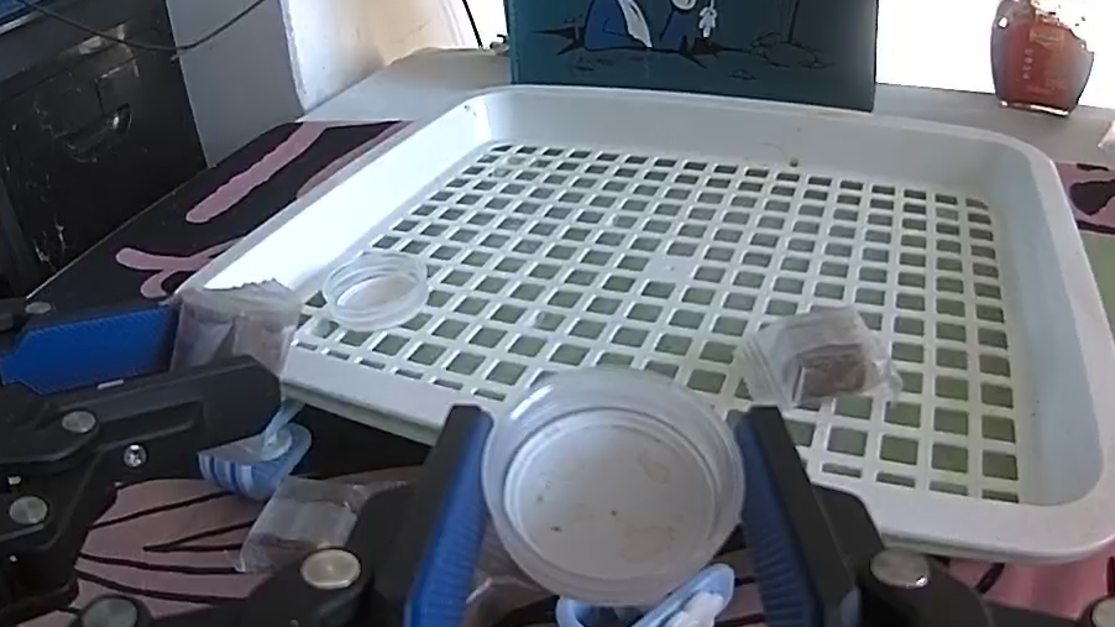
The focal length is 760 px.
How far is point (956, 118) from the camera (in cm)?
47.7
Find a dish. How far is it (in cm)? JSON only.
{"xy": [375, 287], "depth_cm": 28.6}
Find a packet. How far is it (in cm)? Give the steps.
Position in the image: (823, 361)
Opposite edges: (802, 314), (821, 410)
Apparent size = sqrt((821 - 802)**2 + (410 - 314)**2) = 98 px
True size ~ 3.0 cm
Depth = focal length * true size / apparent size = 760 * 3.0 / 98 = 23.3 cm
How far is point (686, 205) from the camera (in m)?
0.343
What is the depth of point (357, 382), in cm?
20.2
